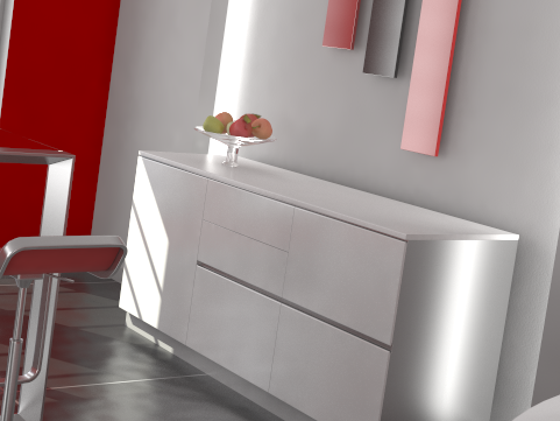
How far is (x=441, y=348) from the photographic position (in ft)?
12.7

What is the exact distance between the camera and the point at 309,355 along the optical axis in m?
4.03

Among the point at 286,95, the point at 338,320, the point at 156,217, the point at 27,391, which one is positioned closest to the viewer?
the point at 27,391

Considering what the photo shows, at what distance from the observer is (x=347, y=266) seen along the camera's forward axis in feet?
12.7

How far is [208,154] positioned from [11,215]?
141 centimetres

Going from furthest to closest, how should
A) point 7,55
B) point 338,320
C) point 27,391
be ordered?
point 7,55 → point 338,320 → point 27,391

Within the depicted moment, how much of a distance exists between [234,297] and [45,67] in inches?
87.8

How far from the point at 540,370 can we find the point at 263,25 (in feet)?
7.88

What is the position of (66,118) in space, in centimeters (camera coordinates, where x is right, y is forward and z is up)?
(-126, 603, 54)

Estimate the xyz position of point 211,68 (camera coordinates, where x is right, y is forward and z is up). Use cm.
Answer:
(-36, 546, 76)

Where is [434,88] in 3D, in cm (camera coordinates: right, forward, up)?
(65, 438, 52)

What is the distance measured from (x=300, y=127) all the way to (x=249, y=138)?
473 mm

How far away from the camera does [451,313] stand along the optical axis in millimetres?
3877

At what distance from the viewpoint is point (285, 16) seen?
5220 millimetres

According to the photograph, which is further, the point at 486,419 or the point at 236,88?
the point at 236,88

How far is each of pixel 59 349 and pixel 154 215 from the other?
76 cm

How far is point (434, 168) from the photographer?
14.6ft

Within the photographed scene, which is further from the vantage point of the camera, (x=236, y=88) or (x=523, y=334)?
(x=236, y=88)

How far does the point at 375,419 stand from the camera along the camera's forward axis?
3758mm

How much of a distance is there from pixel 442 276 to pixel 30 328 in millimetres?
1484

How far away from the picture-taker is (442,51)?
14.2 feet

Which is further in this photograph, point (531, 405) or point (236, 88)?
point (236, 88)

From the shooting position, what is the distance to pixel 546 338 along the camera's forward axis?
3778mm
